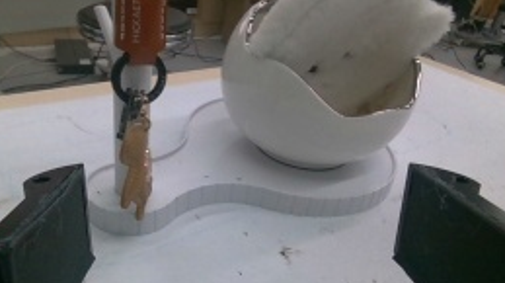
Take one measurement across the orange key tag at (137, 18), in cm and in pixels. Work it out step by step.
True size ≈ 2.2 cm
Edges: (116, 18), (164, 18)
Size in the image = 164 − 116 = 48 px
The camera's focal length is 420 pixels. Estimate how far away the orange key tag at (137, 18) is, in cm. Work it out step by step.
Distance from the camera = focal length × true size / size in the image = 420 × 2.2 / 48 = 19.3 cm
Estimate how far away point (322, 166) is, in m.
0.295
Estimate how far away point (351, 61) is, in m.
0.288
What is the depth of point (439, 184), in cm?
9.0
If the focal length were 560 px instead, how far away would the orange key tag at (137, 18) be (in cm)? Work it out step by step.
Distance from the camera = focal length × true size / size in the image = 560 × 2.2 / 48 = 25.7 cm
